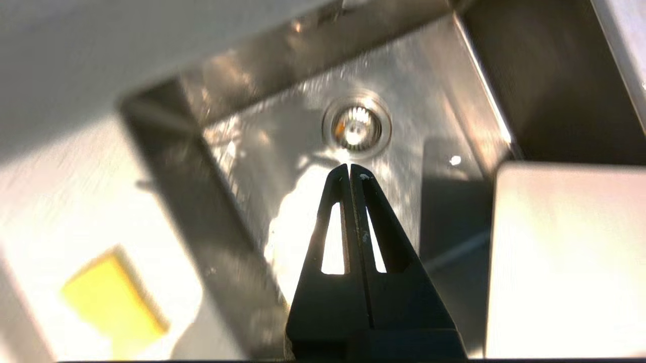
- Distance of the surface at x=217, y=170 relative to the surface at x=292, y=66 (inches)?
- 8.4in
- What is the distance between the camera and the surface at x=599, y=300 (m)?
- 0.374m
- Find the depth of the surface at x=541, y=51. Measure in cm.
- 43.4cm
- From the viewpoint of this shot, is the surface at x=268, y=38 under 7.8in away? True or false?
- False
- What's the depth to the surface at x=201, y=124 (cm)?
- 51.1cm
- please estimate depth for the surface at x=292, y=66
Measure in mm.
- 451mm
